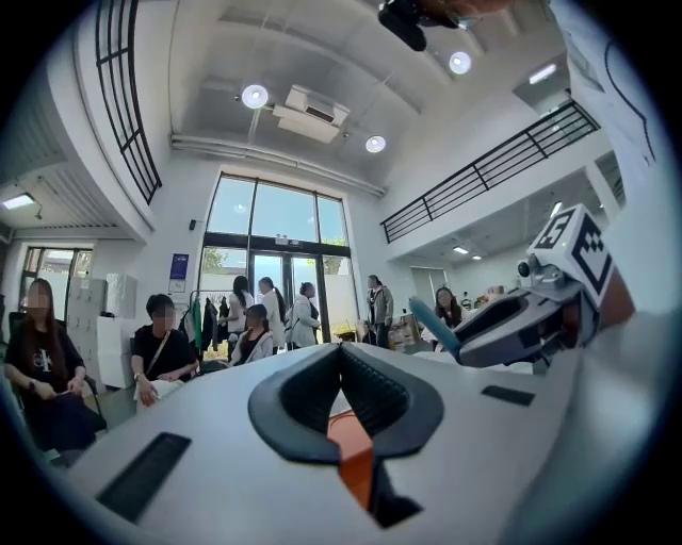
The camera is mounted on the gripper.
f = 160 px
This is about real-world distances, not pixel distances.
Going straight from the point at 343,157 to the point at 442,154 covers 2.9 m.
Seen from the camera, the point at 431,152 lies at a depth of 3.4 m.
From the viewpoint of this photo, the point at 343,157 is 4.5 m away.
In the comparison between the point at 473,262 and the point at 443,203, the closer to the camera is the point at 443,203.
